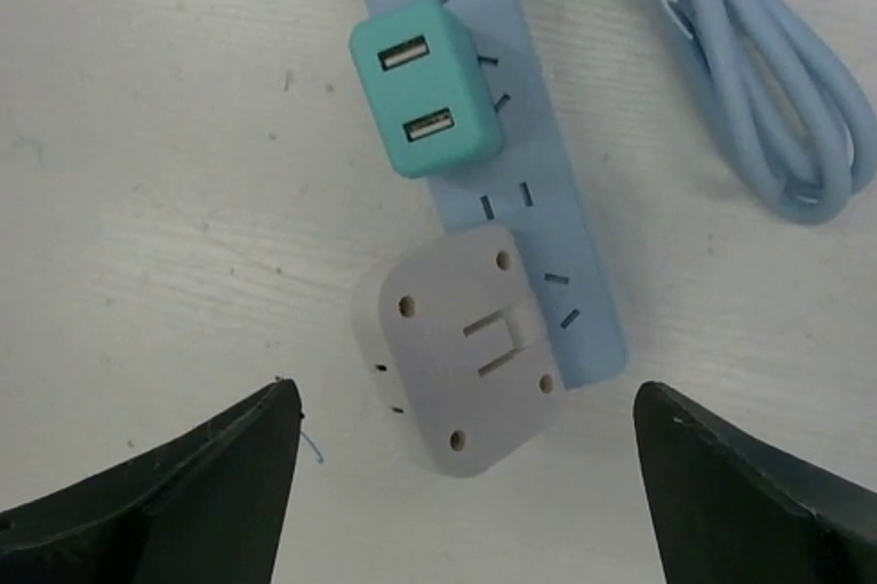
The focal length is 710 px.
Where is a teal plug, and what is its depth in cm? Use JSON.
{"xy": [426, 94], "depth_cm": 17.3}
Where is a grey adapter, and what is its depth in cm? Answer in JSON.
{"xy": [471, 345], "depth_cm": 20.0}
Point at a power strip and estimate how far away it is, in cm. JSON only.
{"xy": [552, 256], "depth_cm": 22.3}
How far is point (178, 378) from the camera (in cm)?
28.2
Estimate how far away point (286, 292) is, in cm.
26.7
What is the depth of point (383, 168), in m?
0.25
